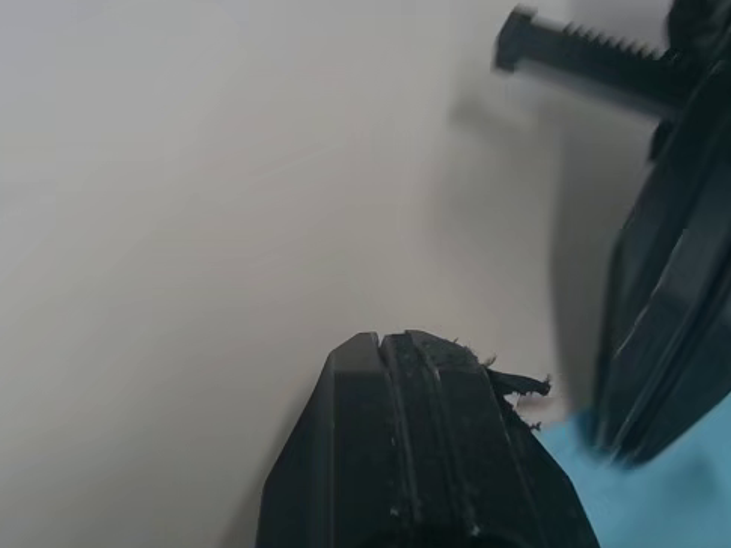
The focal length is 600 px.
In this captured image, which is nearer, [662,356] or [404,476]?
[404,476]

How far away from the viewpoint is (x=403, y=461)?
6.1 cm

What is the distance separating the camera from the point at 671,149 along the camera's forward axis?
100 millimetres

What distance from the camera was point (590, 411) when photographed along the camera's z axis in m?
0.10

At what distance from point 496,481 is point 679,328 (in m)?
0.05

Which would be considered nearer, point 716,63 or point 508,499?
point 508,499

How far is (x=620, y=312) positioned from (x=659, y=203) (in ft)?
0.06

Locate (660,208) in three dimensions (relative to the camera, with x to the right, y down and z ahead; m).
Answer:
(0.048, -0.011, 0.098)

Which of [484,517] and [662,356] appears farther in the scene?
[662,356]

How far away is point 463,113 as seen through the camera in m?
0.15

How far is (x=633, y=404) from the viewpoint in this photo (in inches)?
3.72

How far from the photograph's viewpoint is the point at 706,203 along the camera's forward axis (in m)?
0.10

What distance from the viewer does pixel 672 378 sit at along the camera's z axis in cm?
9.3

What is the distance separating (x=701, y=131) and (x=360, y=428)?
3.01 inches

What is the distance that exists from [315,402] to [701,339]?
0.06 meters

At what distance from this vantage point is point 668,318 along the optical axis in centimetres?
9.4

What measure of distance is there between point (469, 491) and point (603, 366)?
50 mm

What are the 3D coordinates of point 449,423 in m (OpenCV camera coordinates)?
(0.009, 0.016, 0.064)

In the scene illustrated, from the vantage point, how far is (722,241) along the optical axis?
0.306ft

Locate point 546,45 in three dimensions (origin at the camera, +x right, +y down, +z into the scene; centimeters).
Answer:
(3.8, -4.8, 12.8)
